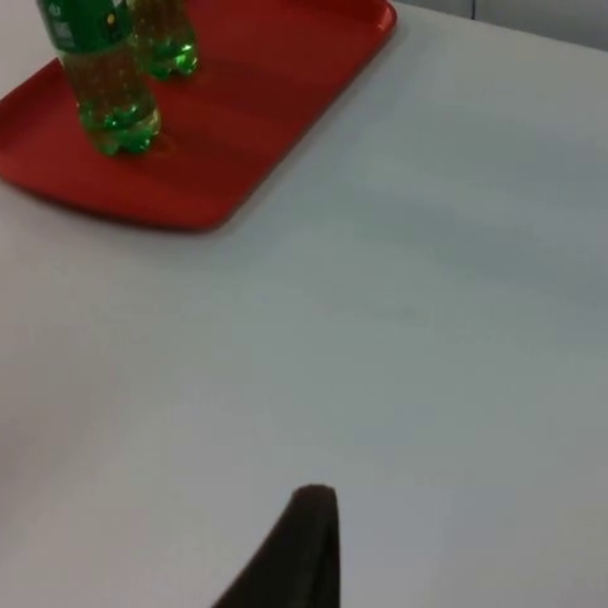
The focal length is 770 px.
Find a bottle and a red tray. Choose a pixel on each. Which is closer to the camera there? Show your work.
Bottle: pixel (90, 32), depth ≈ 55.0 cm
Red tray: pixel (279, 57), depth ≈ 72.3 cm
Depths: 55.0 < 72.3
Closer to the camera: bottle
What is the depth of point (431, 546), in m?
0.406
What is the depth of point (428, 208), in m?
0.584
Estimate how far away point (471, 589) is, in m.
0.391
